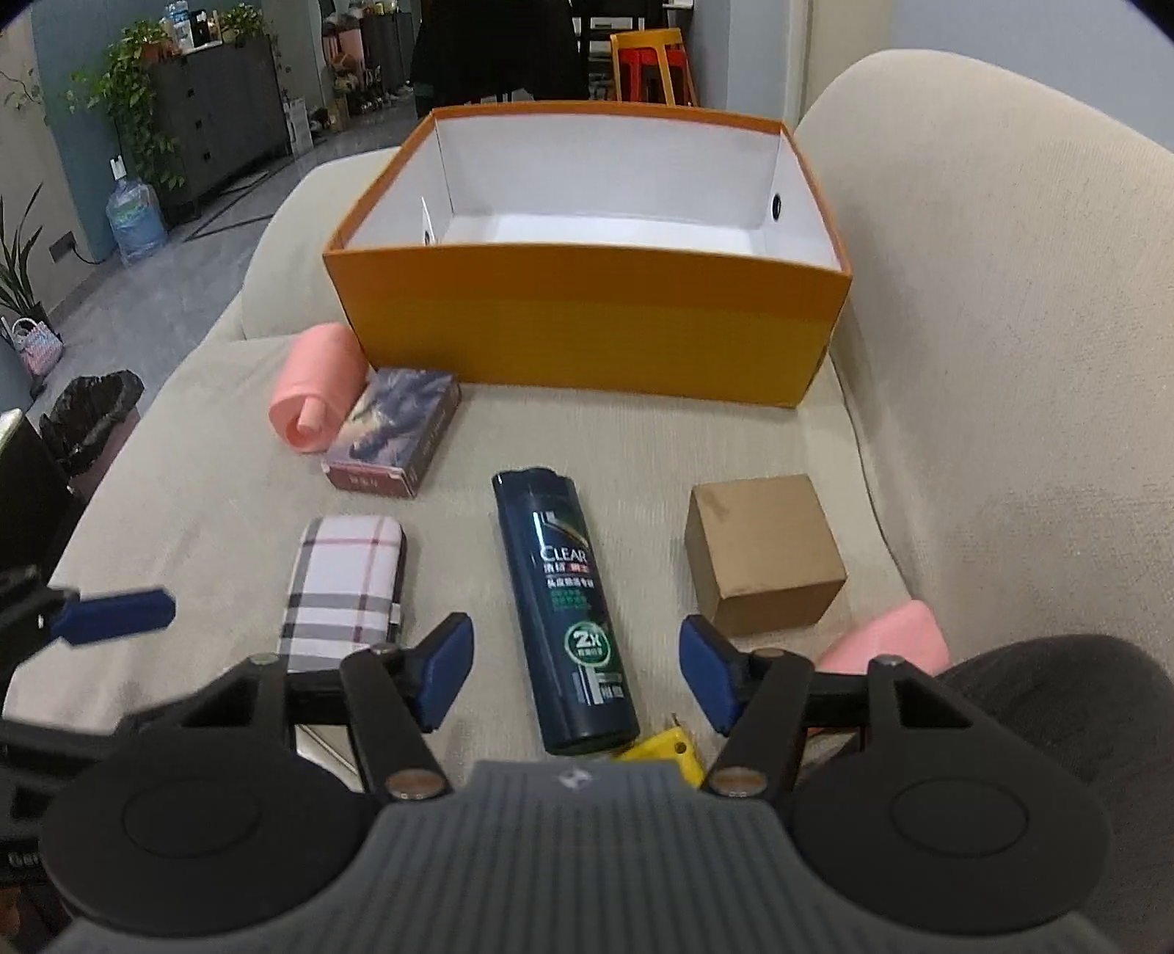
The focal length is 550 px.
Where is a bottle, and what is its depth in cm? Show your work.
Position in the image: (569, 617)
Edges: (519, 619), (605, 601)
Size in the image = √((605 - 519)² + (619 - 601)²) = 88 px
Actual size ≈ 3.9 cm
Depth = focal length × actual size / size in the image = 550 × 3.9 / 88 = 24.4 cm
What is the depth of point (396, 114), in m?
3.210
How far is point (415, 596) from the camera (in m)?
0.273
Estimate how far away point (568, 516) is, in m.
0.265
